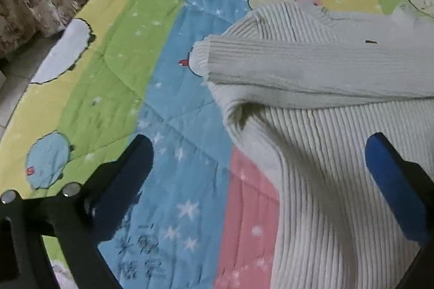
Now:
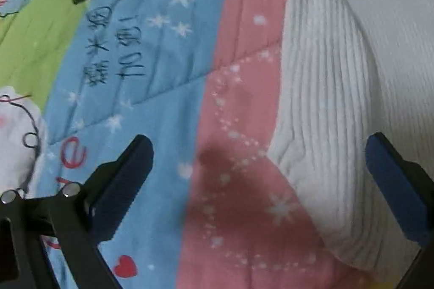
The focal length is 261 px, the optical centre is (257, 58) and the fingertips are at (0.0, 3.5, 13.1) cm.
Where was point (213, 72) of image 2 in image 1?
[218, 277]
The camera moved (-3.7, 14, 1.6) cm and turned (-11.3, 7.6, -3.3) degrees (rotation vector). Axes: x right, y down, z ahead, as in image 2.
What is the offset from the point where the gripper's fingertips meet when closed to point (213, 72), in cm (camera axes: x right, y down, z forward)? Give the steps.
Same point in image 1: (218, 277)
Lens distortion: too large to triangulate
Estimated depth ≈ 17.0 cm
Right of the camera = (x − centre x) × depth ÷ focal length = (213 − 257) × 17.0 ÷ 261 = -2.9 cm
Down from the camera = (y − centre y) × depth ÷ focal length = (72 − 58) × 17.0 ÷ 261 = 0.9 cm
From the fingertips = (right, down, depth) − fingertips = (-2.9, 0.9, 17.0) − (0.0, 3.5, 13.1) = (-2.9, -2.6, 3.9) cm
Would the fingertips close on that exact spot? no
